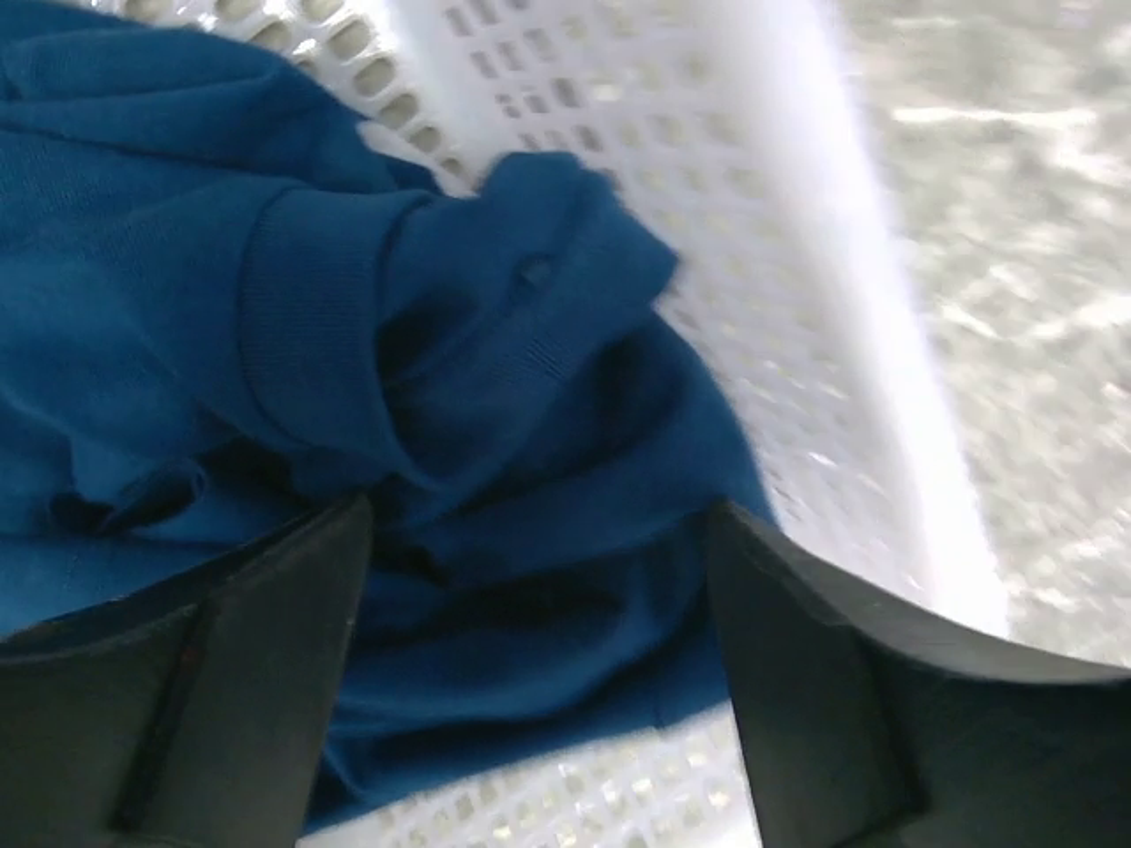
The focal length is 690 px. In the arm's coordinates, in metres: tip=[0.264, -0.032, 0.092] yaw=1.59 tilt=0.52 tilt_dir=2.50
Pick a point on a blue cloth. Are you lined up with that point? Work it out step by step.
Blue cloth: pixel (257, 325)
Where the gripper would land: (528, 497)
Offset right in the image ≈ -0.048 m
Offset up in the image ≈ 0.045 m
Image right, in the arm's axes = (cos(yaw), sin(yaw)) = (cos(1.59), sin(1.59)) = (-0.019, 1.000)
Image up, in the arm's axes = (-sin(yaw), cos(yaw)) = (-1.000, -0.019)
Move = offset right × image right + offset up × image up = -0.048 × (-0.019, 1.000) + 0.045 × (-1.000, -0.019) = (-0.044, -0.049) m
New position = tip + move = (0.264, -0.032) + (-0.044, -0.049) = (0.220, -0.081) m
Distance to move = √((-0.044)² + (-0.049)²) = 0.066 m
Lined up (within 0.02 m)? 0.066 ≥ 0.02, so no
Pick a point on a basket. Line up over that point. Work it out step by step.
Basket: pixel (713, 105)
Where the gripper would land: (528, 497)
Offset right in the image ≈ 0.079 m
Offset up in the image ≈ 0.075 m
Image right, in the arm's axes = (cos(yaw), sin(yaw)) = (cos(1.59), sin(1.59)) = (-0.019, 1.000)
Image up, in the arm's axes = (-sin(yaw), cos(yaw)) = (-1.000, -0.019)
Move = offset right × image right + offset up × image up = 0.079 × (-0.019, 1.000) + 0.075 × (-1.000, -0.019) = (-0.077, 0.078) m
New position = tip + move = (0.264, -0.032) + (-0.077, 0.078) = (0.187, 0.046) m
Distance to move = √((-0.077)² + 0.078²) = 0.110 m
Already lined up (within 0.02 m)? 0.110 ≥ 0.02, so no
